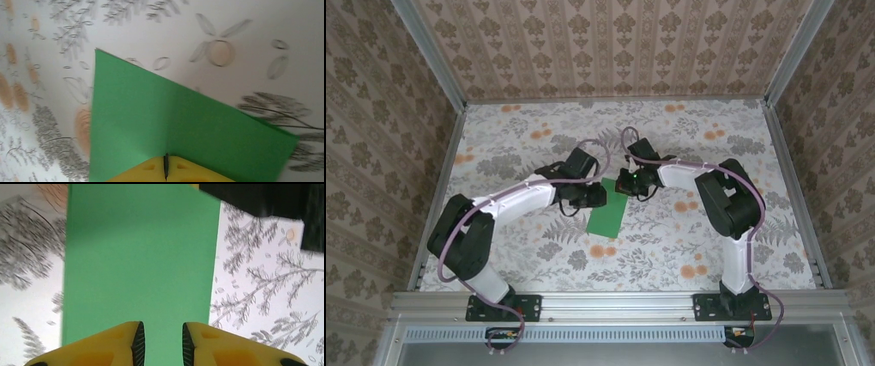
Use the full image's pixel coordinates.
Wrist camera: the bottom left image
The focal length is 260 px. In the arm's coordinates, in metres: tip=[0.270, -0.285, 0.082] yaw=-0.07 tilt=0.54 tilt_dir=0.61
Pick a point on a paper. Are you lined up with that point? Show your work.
Paper: at (137, 233)
Where the gripper would land: (115, 285)
Offset right in the picture: about 0.014 m
Offset up in the picture: about 0.031 m
Picture right, in the arm's axes = (cos(yaw), sin(yaw)) = (cos(-0.07), sin(-0.07)) = (0.998, -0.070)
Picture up, in the arm's axes = (-sin(yaw), cos(yaw)) = (0.070, 0.998)
Move = offset right * picture right + offset up * picture up = 0.014 * (0.998, -0.070) + 0.031 * (0.070, 0.998) = (0.016, 0.030) m
New position = tip + move = (0.270, -0.285) + (0.016, 0.030) = (0.286, -0.255) m
Distance to move = sqrt(0.016^2 + 0.030^2) = 0.034 m
Lined up (within 0.02 m)? 0.034 >= 0.02, so no
